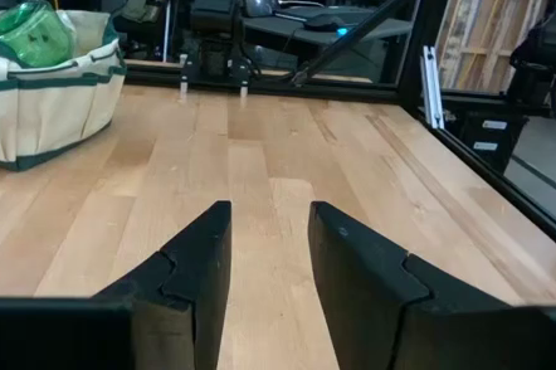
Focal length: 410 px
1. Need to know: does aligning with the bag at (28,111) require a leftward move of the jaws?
Yes
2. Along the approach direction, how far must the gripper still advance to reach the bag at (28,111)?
12.1 inches
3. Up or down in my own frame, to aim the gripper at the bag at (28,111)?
Down
